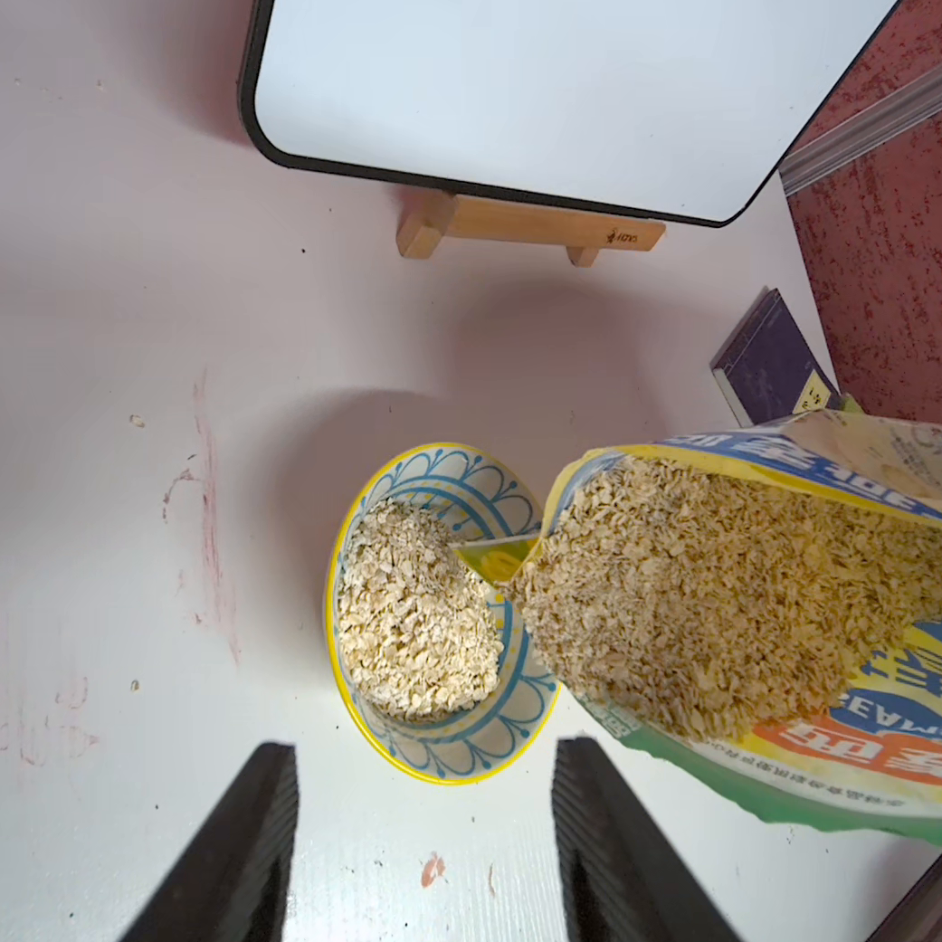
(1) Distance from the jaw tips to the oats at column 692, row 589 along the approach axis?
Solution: about 3.5in
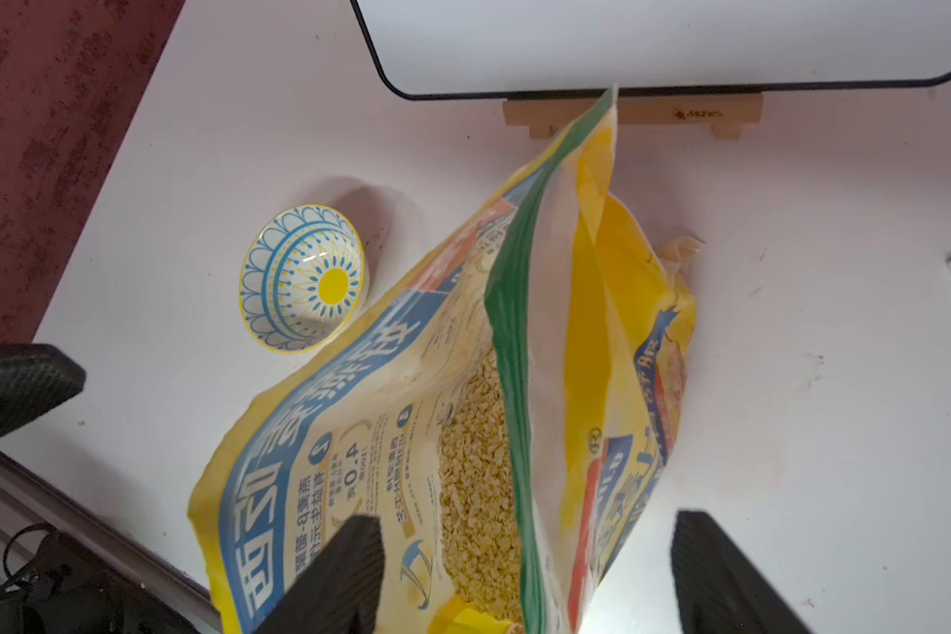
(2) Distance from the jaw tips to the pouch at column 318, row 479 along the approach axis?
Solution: about 2.8in
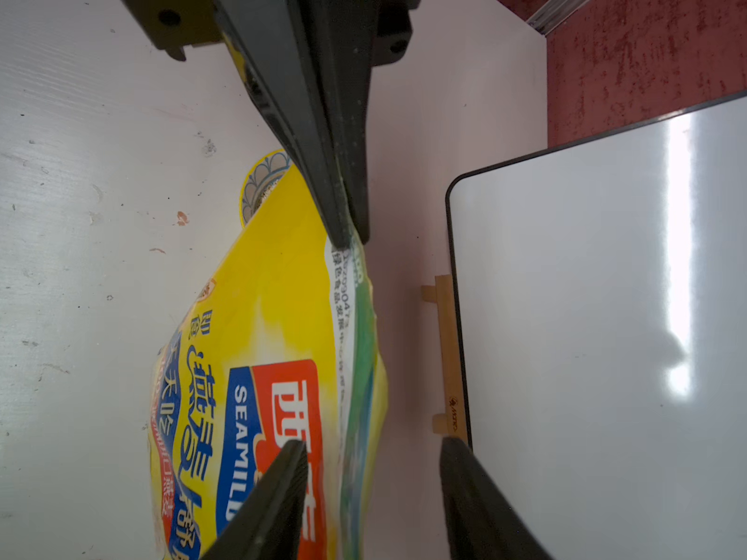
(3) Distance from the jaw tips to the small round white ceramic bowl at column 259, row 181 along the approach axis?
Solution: about 9.9in
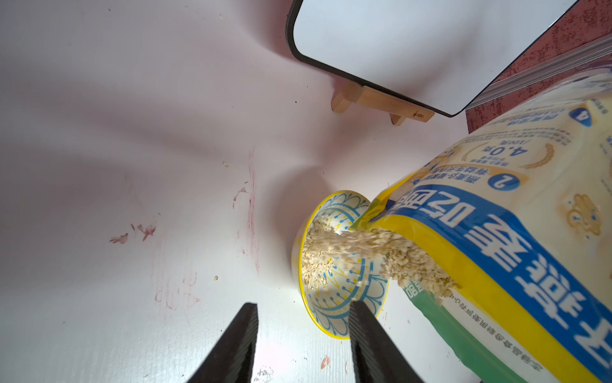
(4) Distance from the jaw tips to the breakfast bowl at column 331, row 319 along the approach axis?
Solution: about 2.2in
